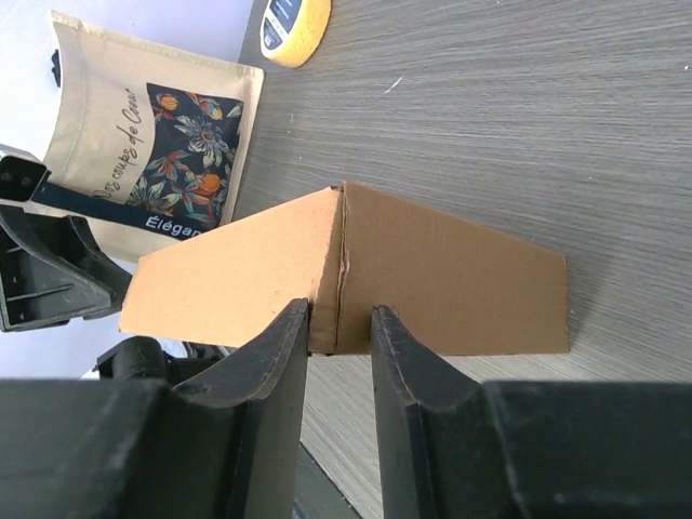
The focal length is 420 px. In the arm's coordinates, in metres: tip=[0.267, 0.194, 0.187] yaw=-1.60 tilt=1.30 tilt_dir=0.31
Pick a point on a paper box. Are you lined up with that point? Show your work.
Paper box: at (474, 291)
Going straight down, the gripper lands at: (556, 336)
Error right in the image ≈ 0.011 m, after correcting for the viewing angle (in raw pixels, the point is left of the landing spot)
Error up in the image ≈ 0.013 m
Image right, in the arm's axes = (cos(yaw), sin(yaw)) = (cos(-1.60), sin(-1.60)) = (-0.029, -1.000)
Image up, in the arm's axes = (-sin(yaw), cos(yaw)) = (1.000, -0.029)
Move = error right × image right + error up × image up = 0.011 × (-0.029, -1.000) + 0.013 × (1.000, -0.029) = (0.013, -0.011) m
New position = tip + move = (0.267, 0.194) + (0.013, -0.011) = (0.280, 0.183) m
Distance to move = √(0.013² + (-0.011)²) = 0.017 m
Lined up (within 0.02 m)? 0.017 < 0.02, so yes
